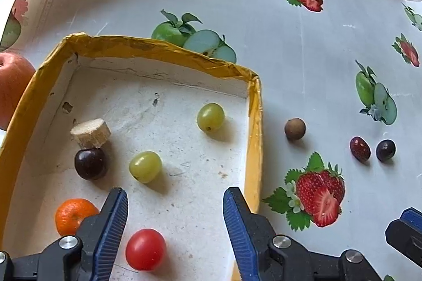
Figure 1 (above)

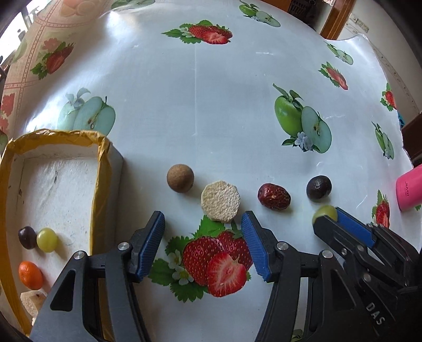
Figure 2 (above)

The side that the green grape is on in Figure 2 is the right.
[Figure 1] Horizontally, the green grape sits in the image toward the left.
